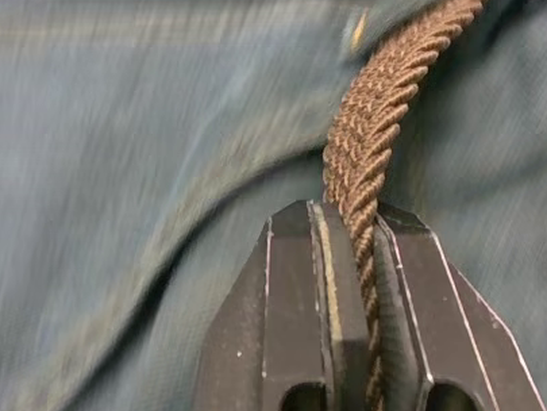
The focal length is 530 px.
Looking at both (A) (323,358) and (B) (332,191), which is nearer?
(A) (323,358)

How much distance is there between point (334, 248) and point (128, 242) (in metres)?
0.067

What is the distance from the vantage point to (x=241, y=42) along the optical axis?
0.460ft

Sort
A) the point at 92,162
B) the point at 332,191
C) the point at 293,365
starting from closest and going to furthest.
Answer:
the point at 293,365
the point at 332,191
the point at 92,162

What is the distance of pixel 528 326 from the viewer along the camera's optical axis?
0.312 ft

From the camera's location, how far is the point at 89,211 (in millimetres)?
132

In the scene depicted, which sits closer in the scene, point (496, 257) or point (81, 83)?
point (496, 257)

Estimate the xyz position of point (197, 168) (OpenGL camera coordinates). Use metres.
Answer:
(-0.017, 0.008, -0.121)

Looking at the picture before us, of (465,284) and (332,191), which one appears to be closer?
(465,284)

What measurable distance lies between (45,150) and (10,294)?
0.041 m

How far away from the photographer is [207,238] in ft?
0.371

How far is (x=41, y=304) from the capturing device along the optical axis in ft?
0.408

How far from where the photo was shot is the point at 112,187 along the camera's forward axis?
5.24 inches

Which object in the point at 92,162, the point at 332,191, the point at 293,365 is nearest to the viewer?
the point at 293,365

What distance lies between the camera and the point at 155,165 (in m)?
0.132

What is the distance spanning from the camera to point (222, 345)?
0.205 feet

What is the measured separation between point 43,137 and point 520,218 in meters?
0.124

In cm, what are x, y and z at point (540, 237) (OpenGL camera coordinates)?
(5.2, -0.6, -10.0)

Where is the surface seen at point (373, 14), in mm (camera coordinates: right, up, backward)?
(23, 44, -121)

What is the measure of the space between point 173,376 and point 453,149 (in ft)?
0.234

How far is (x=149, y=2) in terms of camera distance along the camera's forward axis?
0.158 meters

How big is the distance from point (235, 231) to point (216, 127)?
27mm

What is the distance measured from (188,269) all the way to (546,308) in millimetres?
69
